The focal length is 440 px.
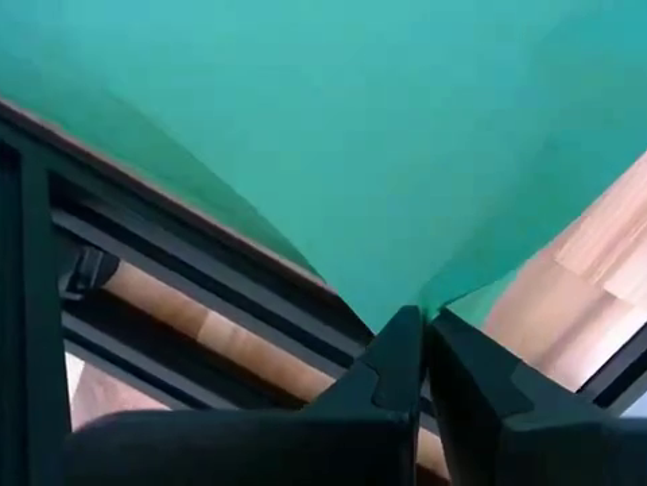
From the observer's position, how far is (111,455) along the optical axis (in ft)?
0.127

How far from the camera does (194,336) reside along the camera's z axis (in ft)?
0.642

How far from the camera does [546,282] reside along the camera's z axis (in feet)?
0.513

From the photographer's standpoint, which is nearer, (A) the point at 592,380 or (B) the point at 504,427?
(B) the point at 504,427

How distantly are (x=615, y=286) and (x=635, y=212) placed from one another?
2.9cm

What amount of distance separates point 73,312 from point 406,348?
0.531 ft

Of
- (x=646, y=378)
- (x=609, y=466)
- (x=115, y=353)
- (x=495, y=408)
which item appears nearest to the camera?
(x=609, y=466)

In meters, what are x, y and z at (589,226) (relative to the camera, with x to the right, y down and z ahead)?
(0.095, -0.006, 0.146)

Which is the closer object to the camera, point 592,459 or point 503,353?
point 592,459

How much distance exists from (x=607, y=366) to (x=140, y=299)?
0.195 meters

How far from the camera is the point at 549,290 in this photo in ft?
0.515

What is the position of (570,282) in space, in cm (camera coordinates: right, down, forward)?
(9.2, 1.5, 15.4)

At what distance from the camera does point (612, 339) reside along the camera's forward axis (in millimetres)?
156

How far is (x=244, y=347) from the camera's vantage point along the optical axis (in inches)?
7.48

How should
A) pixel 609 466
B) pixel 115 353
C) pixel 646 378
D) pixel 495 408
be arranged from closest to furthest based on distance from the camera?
pixel 609 466 → pixel 495 408 → pixel 646 378 → pixel 115 353

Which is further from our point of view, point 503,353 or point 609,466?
point 503,353

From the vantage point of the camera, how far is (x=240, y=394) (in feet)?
0.605

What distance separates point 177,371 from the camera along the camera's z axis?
18.4cm

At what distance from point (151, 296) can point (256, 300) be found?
0.055 meters

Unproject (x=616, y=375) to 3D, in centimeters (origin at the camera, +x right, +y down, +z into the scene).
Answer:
(11.6, 5.3, 16.0)

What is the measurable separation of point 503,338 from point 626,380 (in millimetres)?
51

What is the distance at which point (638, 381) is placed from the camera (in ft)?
0.517

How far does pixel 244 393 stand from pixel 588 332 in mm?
140
